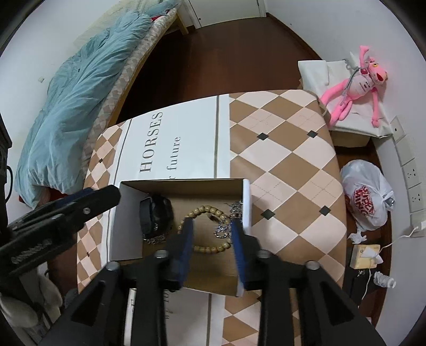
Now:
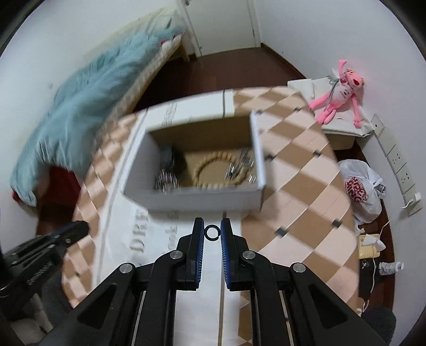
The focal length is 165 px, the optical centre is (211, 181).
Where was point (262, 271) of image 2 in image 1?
on the gripper
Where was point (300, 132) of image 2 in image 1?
[312, 174]
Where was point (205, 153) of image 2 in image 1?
[194, 202]
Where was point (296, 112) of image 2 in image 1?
[310, 138]
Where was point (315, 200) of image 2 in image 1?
hidden
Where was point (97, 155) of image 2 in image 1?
[86, 174]
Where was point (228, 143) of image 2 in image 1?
[218, 193]
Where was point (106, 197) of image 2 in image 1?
[101, 232]
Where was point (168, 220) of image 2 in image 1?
hidden
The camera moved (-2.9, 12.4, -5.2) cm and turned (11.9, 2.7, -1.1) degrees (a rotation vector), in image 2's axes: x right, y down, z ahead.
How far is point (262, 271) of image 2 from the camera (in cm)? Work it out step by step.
Same point in image 1: it moves with the camera, so can't triangulate
Depth by eye: about 6.2 cm
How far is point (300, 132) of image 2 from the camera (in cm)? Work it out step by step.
Same point in image 1: (312, 174)
Lens distortion: too large to triangulate
Depth by eye: about 25.8 cm
